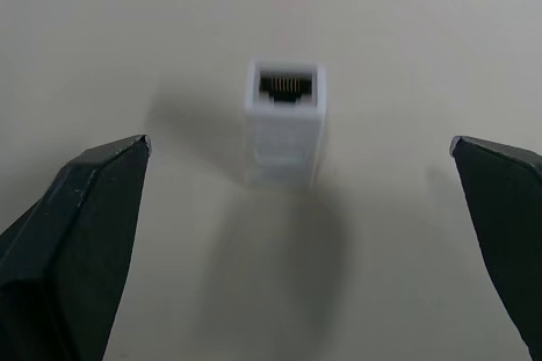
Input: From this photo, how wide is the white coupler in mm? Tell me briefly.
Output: Best guess: 22 mm.
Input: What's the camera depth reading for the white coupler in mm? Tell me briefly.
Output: 129 mm.
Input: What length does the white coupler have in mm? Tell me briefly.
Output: around 35 mm
